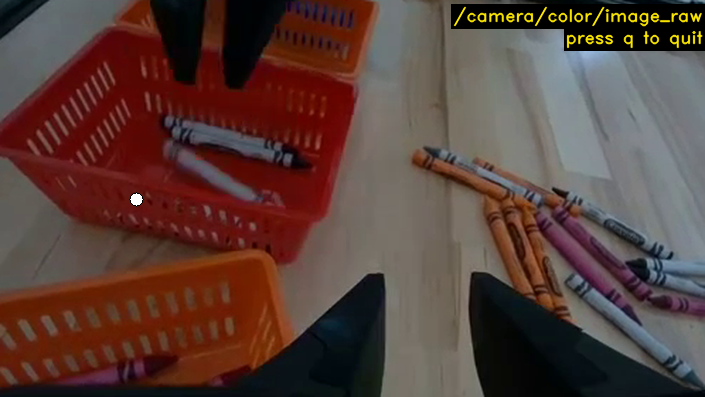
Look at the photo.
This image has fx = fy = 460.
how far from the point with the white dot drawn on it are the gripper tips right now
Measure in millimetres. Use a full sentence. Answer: The point with the white dot drawn on it lies roughly 168 mm from the fingertips.
